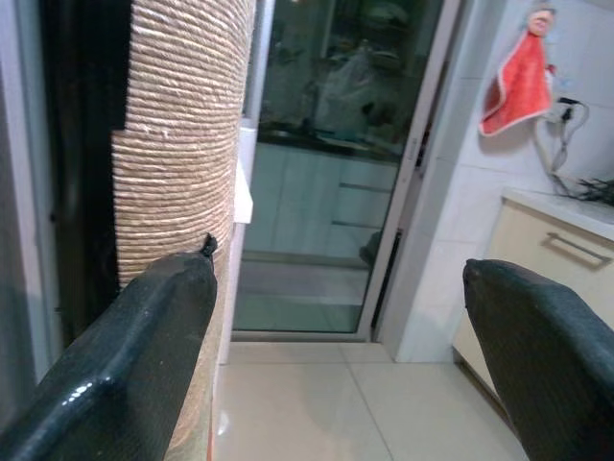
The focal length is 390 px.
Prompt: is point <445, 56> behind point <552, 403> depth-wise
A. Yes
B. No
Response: A

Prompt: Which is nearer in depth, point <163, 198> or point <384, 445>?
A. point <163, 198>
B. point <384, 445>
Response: A

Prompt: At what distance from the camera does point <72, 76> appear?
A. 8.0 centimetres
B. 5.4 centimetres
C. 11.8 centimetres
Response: A

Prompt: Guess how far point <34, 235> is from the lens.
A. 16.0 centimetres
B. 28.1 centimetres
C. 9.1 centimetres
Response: C

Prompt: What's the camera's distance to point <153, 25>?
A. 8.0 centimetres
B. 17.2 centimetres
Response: A

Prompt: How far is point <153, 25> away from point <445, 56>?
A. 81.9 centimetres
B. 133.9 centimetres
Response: B

